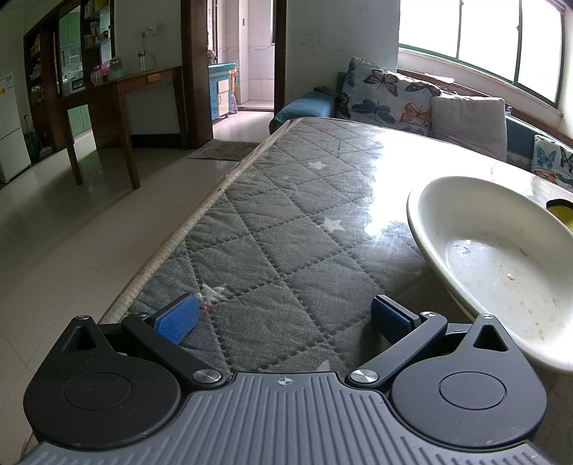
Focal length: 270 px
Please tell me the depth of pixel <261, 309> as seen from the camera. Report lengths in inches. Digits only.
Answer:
6.1
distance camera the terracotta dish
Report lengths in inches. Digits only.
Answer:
Not in frame.
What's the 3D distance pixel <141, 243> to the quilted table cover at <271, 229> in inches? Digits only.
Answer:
47.3
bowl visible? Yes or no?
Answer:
Yes.
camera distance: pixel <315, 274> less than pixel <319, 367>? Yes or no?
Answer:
No.
